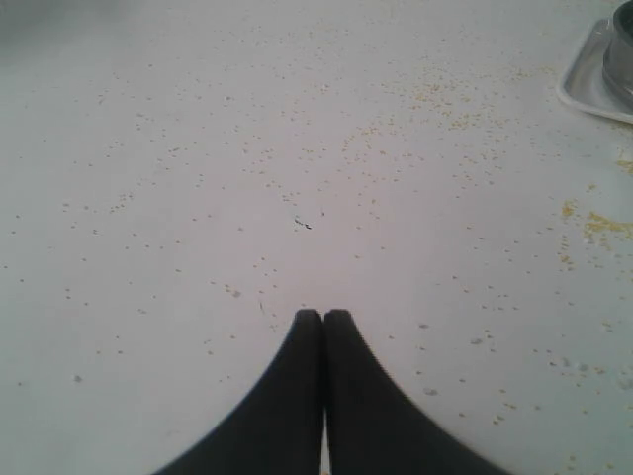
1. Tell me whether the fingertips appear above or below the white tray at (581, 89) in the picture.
below
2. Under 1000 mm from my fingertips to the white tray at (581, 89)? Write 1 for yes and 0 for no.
1
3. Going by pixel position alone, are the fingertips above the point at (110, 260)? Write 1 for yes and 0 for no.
0
